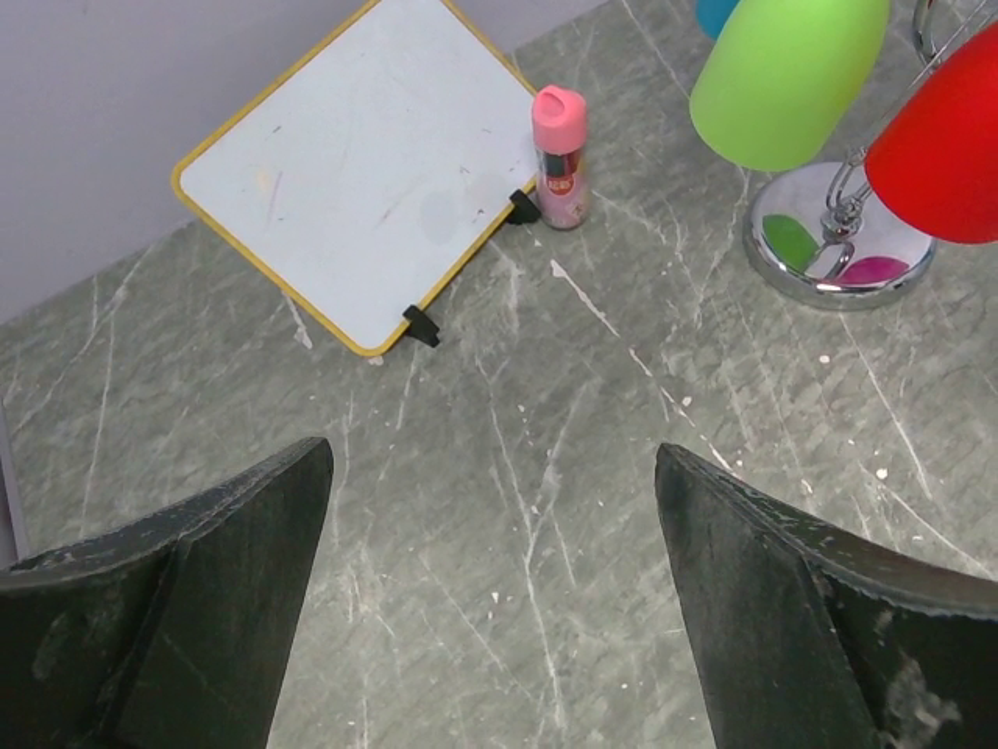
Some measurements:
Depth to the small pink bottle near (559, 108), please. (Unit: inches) ~17.8 in
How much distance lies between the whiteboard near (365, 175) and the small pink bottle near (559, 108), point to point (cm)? ~17.0 cm
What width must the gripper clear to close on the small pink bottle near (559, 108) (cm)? ~3.6 cm
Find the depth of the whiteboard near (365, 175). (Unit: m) ~0.512 m
